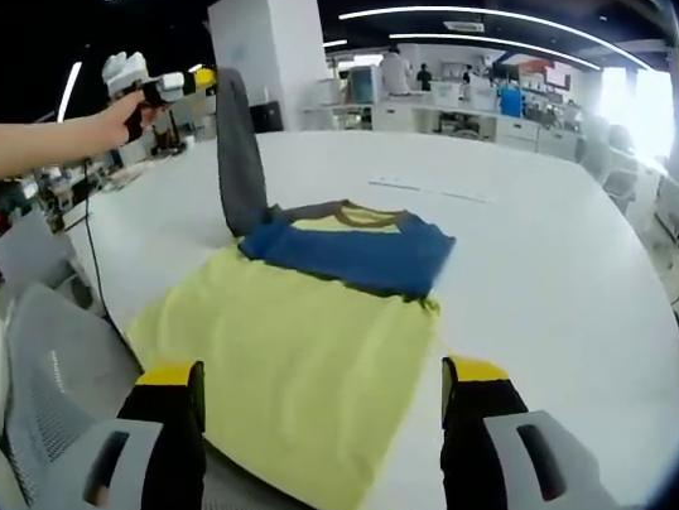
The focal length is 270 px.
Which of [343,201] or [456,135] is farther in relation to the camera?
[456,135]

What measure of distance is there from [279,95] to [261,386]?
3.05 metres

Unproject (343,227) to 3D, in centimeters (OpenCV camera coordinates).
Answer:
(0.8, -4.6, 45.4)

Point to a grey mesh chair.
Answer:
(62, 360)

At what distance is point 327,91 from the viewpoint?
2387 mm

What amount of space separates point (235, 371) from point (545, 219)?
588mm

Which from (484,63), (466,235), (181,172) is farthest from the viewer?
(484,63)

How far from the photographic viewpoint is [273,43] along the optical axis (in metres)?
2.17

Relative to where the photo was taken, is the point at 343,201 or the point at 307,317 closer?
the point at 307,317

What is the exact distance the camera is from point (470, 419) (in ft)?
0.22

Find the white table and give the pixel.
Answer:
[554,259]

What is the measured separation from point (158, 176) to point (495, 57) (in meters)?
8.40

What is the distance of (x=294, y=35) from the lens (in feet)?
7.67

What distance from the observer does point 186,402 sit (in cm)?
7.0

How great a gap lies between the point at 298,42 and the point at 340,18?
107.16 inches

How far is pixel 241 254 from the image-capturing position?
41.5cm

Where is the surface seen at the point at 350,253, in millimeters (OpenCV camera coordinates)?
(15, -3, 385)

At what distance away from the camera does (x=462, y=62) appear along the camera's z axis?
18.344ft

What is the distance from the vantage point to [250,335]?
0.931ft
